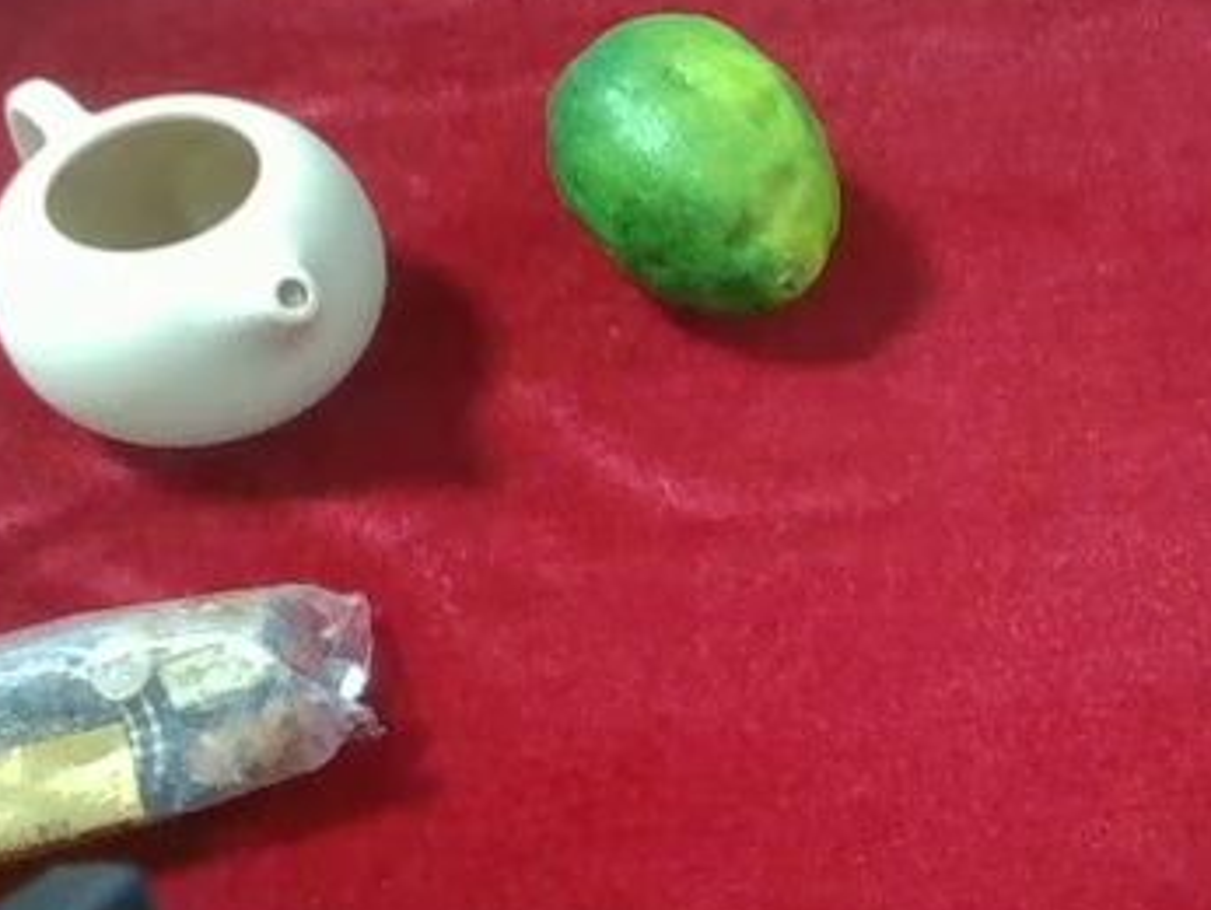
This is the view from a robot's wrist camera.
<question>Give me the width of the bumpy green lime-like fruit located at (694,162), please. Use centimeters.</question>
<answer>7.8 cm</answer>
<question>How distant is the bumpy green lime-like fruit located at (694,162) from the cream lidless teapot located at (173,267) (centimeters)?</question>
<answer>11.8 cm</answer>
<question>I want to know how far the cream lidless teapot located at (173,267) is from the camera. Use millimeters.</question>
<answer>470 mm</answer>
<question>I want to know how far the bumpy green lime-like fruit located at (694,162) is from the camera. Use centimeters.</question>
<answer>49.7 cm</answer>
